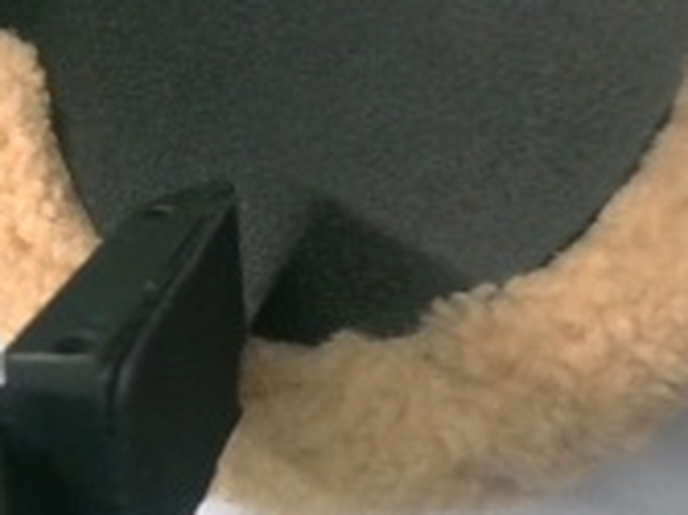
depth reading for the spot at (x=315, y=232) = 98 millimeters.
the spot at (x=315, y=232) distance from the spot at (x=311, y=125) = 12 millimeters.
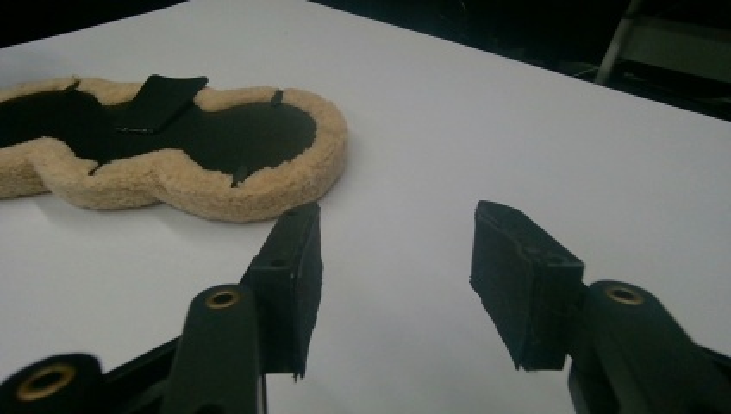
depth reading for the spot at (x=630, y=30) = 1456 millimeters.
the spot at (x=214, y=280) distance from the spot at (x=630, y=30) = 1832 millimeters.
